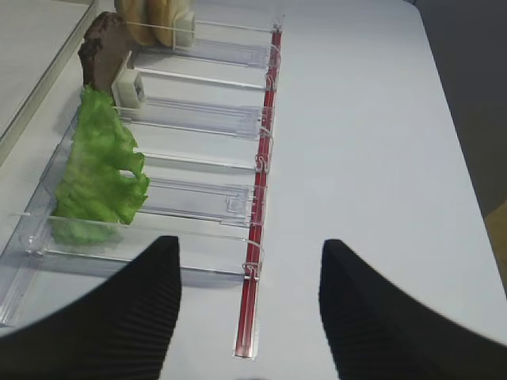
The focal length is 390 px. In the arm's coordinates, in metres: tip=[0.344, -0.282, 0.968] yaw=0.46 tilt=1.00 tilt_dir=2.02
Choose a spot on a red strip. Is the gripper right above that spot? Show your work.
Red strip: at (257, 238)
Spot straight below the gripper: (249, 364)
Error right in the image ≈ 0.006 m
Error up in the image ≈ 0.095 m
Image right, in the arm's axes = (cos(yaw), sin(yaw)) = (cos(0.46), sin(0.46)) = (0.896, 0.444)
Image up, in the arm's axes = (-sin(yaw), cos(yaw)) = (-0.444, 0.896)
Move = error right · image right + error up · image up = 0.006 · (0.896, 0.444) + 0.095 · (-0.444, 0.896) = (-0.037, 0.088) m
Target = tip + move = (0.344, -0.282) + (-0.037, 0.088) = (0.307, -0.194) m
Distance to move = √((-0.037)² + 0.088²) = 0.095 m
Lined up (within 0.02 m)? 0.095 ≥ 0.02, so no
